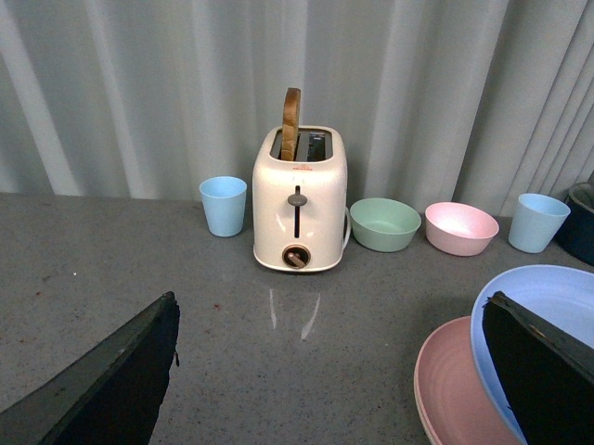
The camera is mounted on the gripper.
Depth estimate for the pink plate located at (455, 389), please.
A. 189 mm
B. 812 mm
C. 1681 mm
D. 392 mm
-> D.
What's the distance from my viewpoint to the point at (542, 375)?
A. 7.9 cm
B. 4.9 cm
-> A.
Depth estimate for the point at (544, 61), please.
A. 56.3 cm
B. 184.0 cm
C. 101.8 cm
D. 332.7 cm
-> A.
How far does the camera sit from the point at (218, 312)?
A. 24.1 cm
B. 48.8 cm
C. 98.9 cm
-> B.
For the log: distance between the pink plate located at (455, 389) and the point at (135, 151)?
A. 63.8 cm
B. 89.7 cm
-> A.
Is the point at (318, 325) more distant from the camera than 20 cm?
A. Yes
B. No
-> A.
